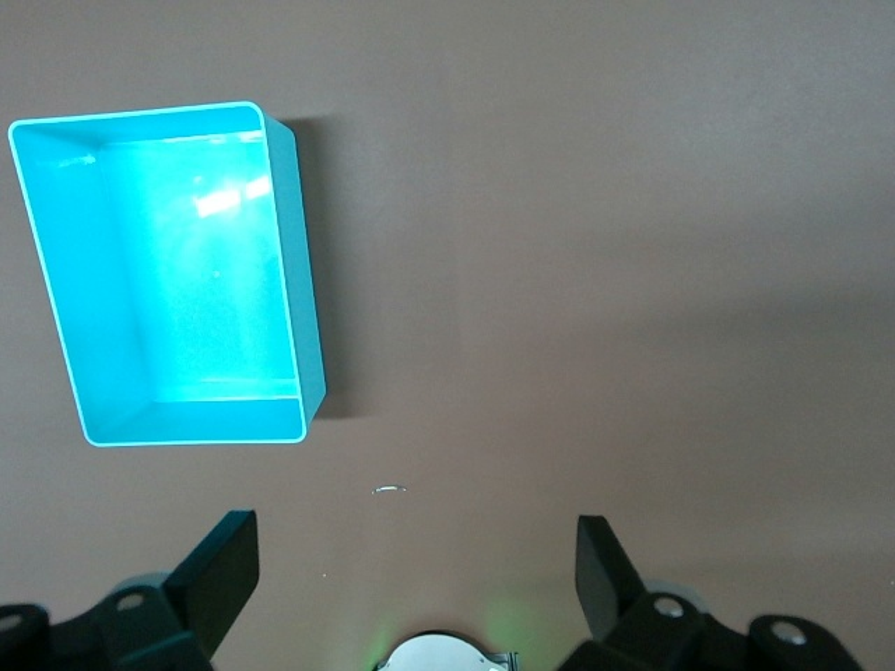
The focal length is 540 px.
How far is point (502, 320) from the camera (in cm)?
59.9
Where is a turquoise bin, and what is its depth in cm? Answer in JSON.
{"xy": [165, 213], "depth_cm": 59.6}
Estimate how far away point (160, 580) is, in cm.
12.0
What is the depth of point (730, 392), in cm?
60.1
